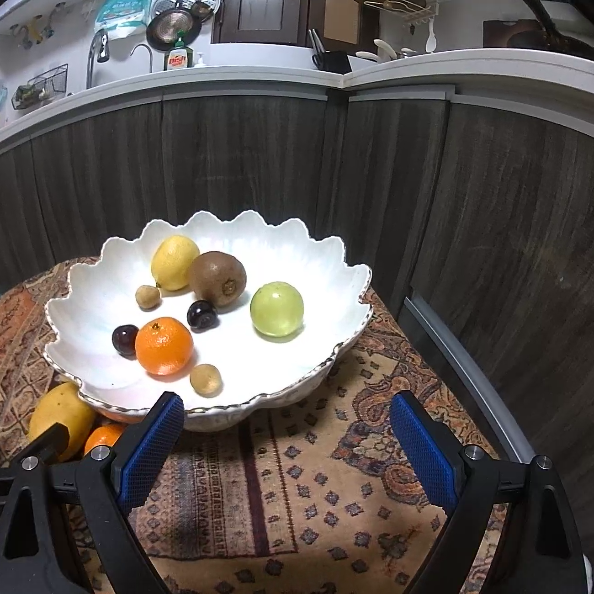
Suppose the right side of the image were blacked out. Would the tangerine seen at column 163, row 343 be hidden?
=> no
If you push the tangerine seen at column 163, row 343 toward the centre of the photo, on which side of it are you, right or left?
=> left
